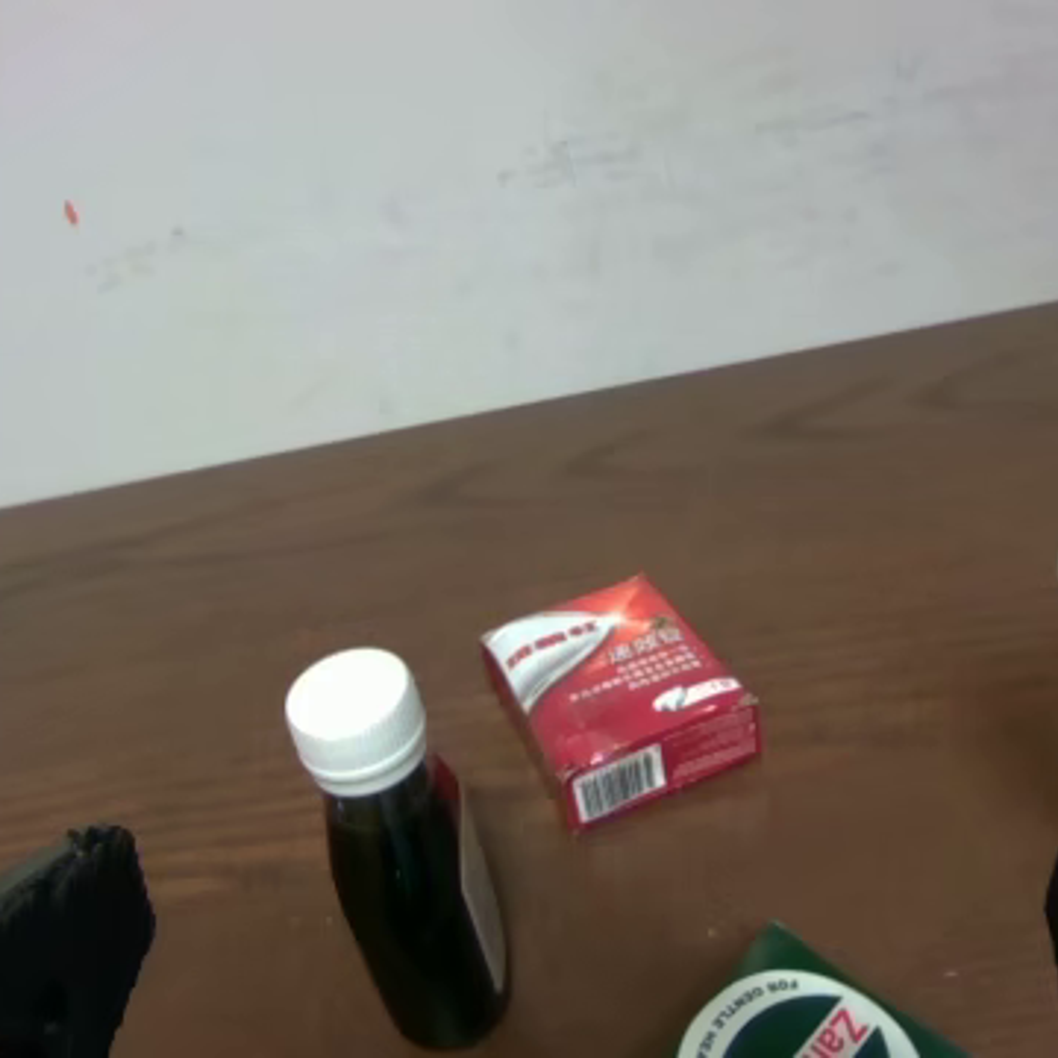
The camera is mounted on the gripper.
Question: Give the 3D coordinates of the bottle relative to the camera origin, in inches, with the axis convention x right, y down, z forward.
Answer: [-1.6, 2.8, 8.9]

